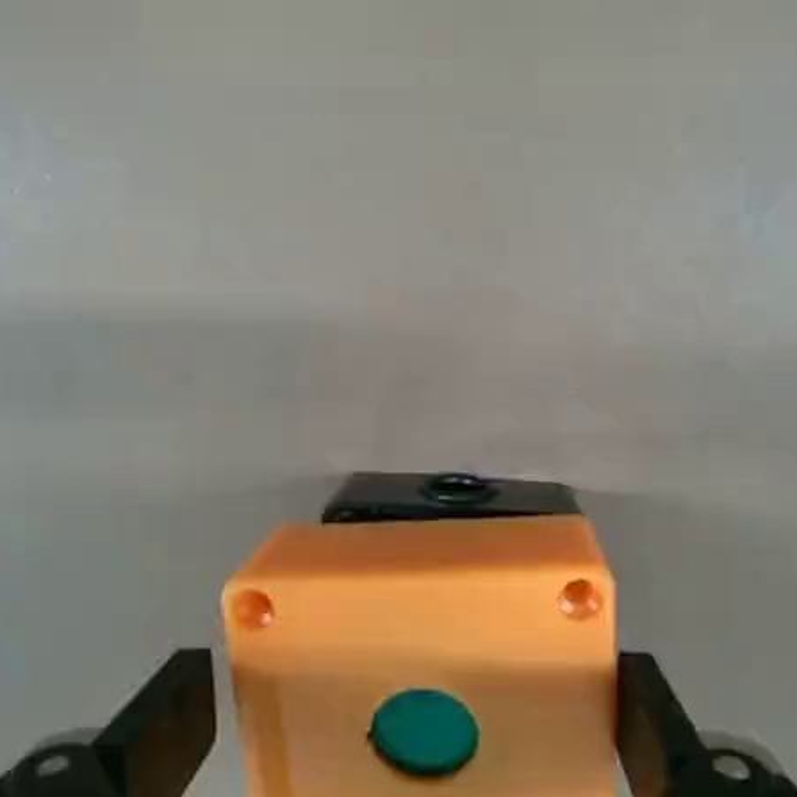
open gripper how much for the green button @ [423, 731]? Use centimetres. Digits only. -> 2.2
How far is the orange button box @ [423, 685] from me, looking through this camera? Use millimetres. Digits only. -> 132
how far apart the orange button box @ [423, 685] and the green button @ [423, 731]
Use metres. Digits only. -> 0.010
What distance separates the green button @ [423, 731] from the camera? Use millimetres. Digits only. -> 134
